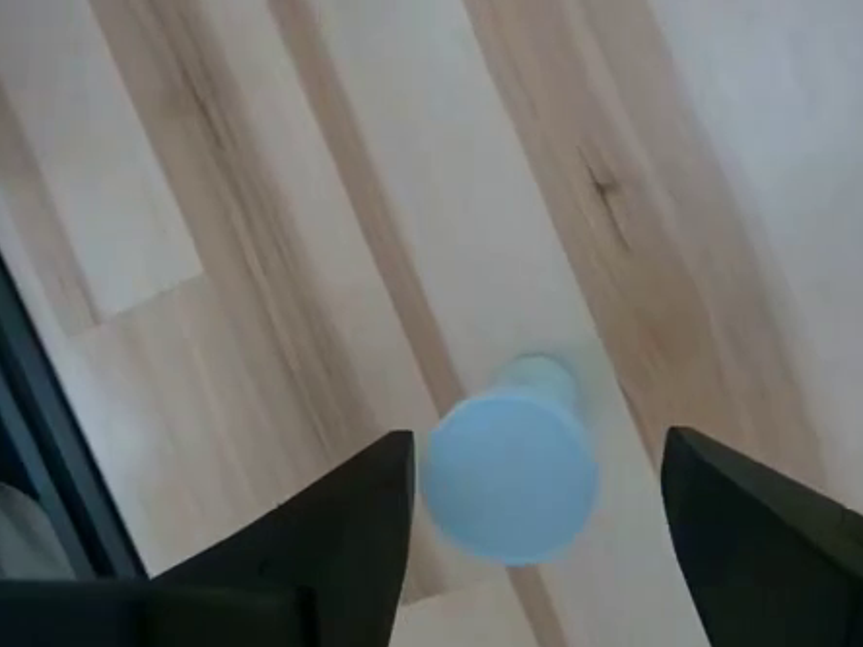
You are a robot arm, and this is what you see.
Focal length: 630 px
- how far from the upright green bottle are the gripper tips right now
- 0.015 m.
